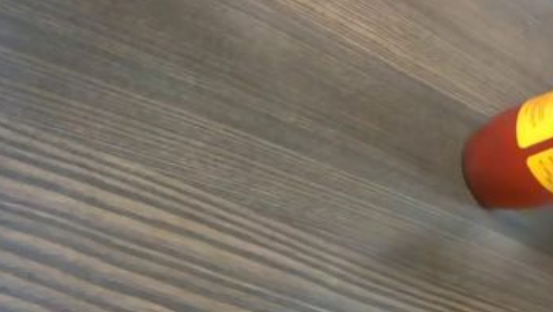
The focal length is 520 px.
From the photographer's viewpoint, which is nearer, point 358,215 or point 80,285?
point 80,285

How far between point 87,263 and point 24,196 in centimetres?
3.6

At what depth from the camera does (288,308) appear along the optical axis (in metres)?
0.244

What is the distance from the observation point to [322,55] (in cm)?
30.1

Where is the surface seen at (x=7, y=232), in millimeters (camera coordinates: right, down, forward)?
(-103, 30, 211)

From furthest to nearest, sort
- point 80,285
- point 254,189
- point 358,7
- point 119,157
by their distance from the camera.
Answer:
point 358,7, point 254,189, point 119,157, point 80,285

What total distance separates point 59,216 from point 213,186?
6.6 centimetres

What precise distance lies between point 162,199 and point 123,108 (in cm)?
4.5

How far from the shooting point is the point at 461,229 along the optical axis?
302 millimetres

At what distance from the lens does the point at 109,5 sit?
0.259m

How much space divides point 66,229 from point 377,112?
0.580ft

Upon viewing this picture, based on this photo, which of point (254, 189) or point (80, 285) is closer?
point (80, 285)

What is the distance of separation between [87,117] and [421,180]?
182 millimetres

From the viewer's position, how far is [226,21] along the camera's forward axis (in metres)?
0.282

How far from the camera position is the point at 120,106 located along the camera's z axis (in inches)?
9.65

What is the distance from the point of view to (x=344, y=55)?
0.308 metres

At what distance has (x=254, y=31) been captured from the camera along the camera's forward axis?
11.31 inches

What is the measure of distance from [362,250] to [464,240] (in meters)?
0.074

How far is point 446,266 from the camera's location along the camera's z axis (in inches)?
11.38

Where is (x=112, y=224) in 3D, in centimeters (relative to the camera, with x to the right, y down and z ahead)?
(-6.8, 2.9, 22.7)

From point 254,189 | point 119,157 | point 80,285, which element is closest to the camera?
point 80,285

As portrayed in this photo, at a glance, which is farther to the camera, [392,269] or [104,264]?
[392,269]

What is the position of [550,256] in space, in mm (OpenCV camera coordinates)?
(185, 67, 326)
